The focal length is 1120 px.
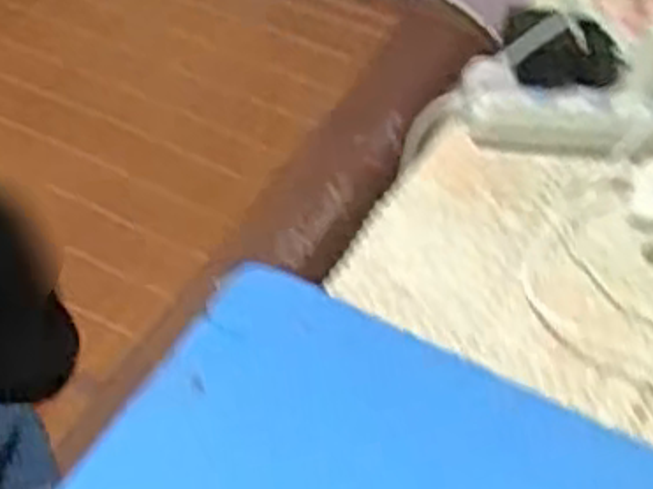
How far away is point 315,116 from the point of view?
1.42 metres

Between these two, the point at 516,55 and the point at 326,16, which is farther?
the point at 326,16

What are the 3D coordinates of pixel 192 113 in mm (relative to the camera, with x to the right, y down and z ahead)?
(-170, -164, 1422)

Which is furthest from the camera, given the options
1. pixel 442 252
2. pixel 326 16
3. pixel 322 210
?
pixel 326 16

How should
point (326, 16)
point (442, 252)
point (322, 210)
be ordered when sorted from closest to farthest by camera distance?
1. point (442, 252)
2. point (322, 210)
3. point (326, 16)

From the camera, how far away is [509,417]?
63.5 cm

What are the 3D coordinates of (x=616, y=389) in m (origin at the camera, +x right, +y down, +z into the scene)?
(0.179, 0.091, 0.703)

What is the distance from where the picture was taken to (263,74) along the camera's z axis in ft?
4.77

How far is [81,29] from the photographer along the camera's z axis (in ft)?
4.87

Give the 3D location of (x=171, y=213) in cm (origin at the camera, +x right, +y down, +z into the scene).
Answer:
(-18.9, -3.7, 135.9)

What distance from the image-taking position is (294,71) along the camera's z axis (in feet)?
4.79

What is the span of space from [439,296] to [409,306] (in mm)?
21

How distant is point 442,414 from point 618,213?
0.851 feet

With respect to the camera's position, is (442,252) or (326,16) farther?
(326,16)

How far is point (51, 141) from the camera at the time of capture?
4.637ft

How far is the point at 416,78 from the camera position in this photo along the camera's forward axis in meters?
1.37

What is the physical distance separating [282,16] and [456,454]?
1044 mm

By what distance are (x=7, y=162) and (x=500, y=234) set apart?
80.2 cm

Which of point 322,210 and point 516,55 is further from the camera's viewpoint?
point 322,210

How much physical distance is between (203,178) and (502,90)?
615mm

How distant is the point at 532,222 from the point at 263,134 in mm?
678

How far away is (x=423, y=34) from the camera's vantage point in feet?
4.61

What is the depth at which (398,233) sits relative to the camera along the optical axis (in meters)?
0.79
